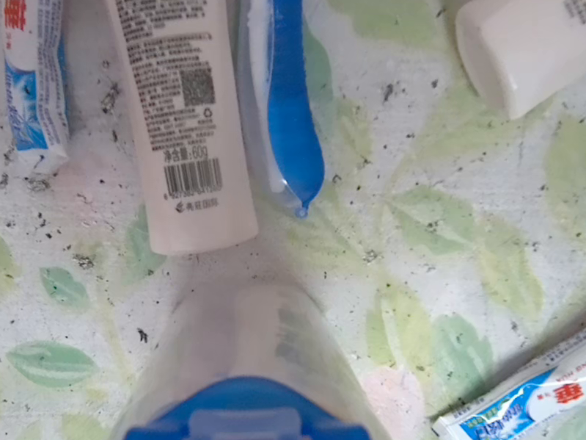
- Distance of the surface at (8, 416) from the lens?
- 19.7 centimetres
- Need depth of the surface at (141, 301) from the camera.
- 19.6 centimetres
- So how far away from us is the surface at (92, 310) in this picture?
- 19.5 centimetres
- State how much farther from the camera the surface at (576, 435) is than the surface at (232, 199).
- 4.6 centimetres
- What is the depth value of the surface at (131, 134)?
- 18.9 centimetres
- Checking: how far is the surface at (266, 269) from my camera right now?
- 19.8 centimetres
